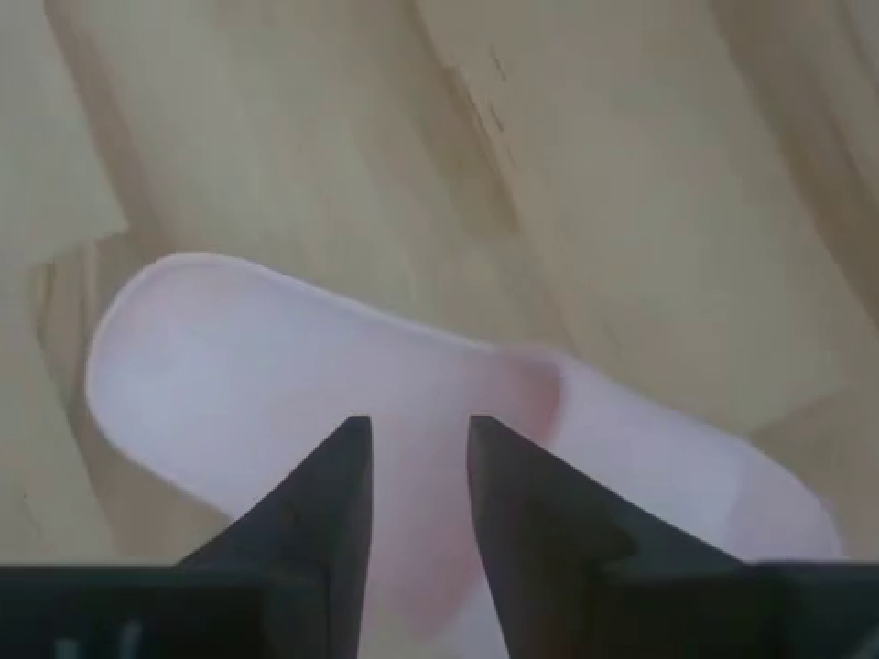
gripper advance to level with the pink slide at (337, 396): 10.3 centimetres
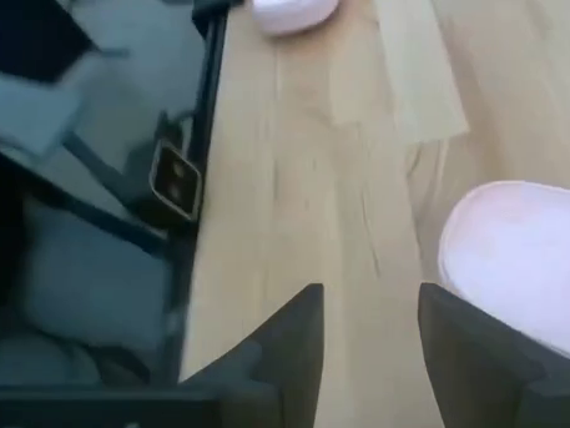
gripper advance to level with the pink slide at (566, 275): 8.8 centimetres
